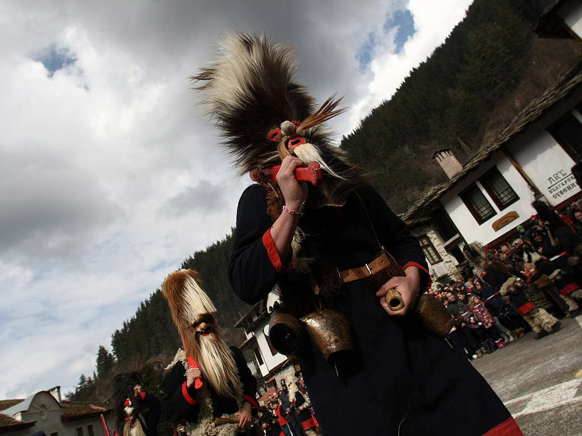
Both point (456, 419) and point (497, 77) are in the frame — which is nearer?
point (456, 419)

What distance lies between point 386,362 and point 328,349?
0.23 meters

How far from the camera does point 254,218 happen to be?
154cm

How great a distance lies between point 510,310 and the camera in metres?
8.83

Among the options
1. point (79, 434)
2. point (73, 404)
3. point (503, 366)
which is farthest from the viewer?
point (73, 404)

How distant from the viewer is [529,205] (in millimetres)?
16422

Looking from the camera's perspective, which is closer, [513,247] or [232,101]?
[232,101]

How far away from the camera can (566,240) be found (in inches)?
295

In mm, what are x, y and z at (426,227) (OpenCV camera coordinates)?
(9959, 731, 25875)

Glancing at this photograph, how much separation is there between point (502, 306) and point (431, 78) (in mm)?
73701

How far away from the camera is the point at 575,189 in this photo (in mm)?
14625

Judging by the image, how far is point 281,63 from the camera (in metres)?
1.99

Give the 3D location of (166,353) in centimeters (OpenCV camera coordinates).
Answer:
(-2713, 2974, 7694)

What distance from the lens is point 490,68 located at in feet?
194

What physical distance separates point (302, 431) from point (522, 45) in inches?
2717

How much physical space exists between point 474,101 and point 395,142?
16110 mm

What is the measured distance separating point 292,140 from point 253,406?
9.70 ft

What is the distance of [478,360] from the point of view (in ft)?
31.1

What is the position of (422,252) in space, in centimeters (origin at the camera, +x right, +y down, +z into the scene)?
(64, 17, 172)

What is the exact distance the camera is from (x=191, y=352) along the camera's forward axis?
134 inches

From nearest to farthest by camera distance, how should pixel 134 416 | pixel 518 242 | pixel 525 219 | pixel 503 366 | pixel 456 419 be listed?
pixel 456 419 < pixel 134 416 < pixel 503 366 < pixel 518 242 < pixel 525 219

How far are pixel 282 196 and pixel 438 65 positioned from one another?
272 feet

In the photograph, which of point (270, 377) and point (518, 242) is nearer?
point (518, 242)
